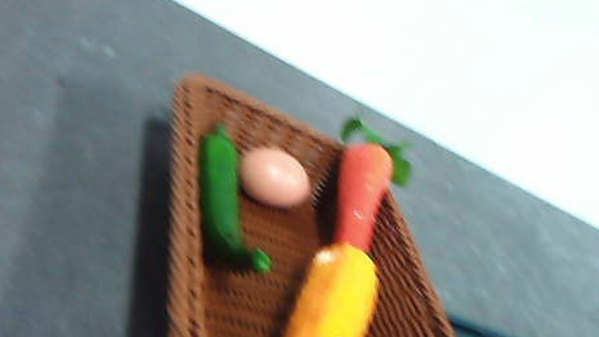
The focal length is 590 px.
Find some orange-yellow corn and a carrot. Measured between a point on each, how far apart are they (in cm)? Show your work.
Orange-yellow corn: at (332, 304), depth ≈ 34.5 cm
Carrot: at (359, 192), depth ≈ 46.8 cm
Difference in the image plane ≈ 7.3 cm
Depth difference = 46.8 − 34.5 = 12.3 cm
Straight-line distance = √(difference in the image plane² + depth difference²) = √(7.3² + 12.3²) = 14.3 cm
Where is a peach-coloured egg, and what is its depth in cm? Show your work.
Position in the image: (276, 178)
Opposite edges: (275, 148), (275, 206)
Apparent size = 206 − 148 = 58 px
Actual size ≈ 4.5 cm
Distance from the camera = focal length × actual size ÷ apparent size = 590 × 4.5 ÷ 58 = 45.8 cm
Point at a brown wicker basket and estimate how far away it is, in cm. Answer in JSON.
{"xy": [196, 331], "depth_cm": 25.9}
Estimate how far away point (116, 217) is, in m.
0.380
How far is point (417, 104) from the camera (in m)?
0.895
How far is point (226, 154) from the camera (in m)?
0.426
